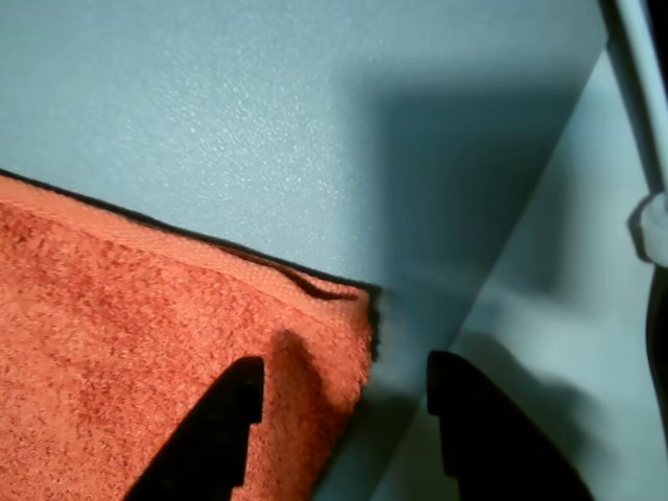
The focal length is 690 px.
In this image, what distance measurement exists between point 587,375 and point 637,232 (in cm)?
3.4

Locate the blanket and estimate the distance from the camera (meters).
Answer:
(125, 356), 0.150 meters

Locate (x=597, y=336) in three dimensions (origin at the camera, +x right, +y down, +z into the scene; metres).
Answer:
(0.053, 0.020, 0.149)

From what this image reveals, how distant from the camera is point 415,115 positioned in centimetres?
14.2

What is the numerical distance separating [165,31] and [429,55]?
2.15 inches

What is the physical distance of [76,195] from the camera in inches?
5.76

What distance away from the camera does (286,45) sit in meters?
0.139

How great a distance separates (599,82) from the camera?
13.9 centimetres

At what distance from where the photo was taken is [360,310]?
0.487 feet

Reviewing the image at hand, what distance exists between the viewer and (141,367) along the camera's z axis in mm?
151

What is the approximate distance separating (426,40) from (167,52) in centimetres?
5.3

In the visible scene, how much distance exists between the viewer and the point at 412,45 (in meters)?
0.139

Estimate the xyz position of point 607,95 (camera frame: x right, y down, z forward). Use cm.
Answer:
(5.2, -3.2, 14.0)

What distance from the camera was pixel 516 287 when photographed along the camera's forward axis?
0.149m

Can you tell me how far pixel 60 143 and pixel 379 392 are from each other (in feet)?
0.294
